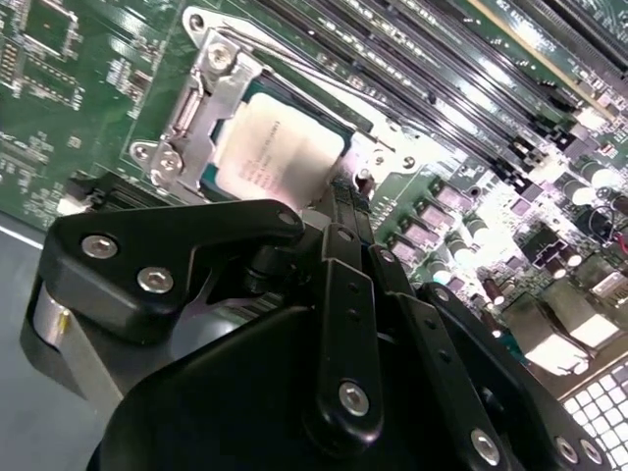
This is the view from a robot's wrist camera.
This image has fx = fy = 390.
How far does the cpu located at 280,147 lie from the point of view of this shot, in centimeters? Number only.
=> 14.9
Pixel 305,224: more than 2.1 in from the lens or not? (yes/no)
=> yes
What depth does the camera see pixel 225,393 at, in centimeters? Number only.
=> 6.1
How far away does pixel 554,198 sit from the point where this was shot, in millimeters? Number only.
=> 165
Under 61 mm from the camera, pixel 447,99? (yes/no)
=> no
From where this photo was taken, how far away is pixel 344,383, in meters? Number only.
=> 0.065
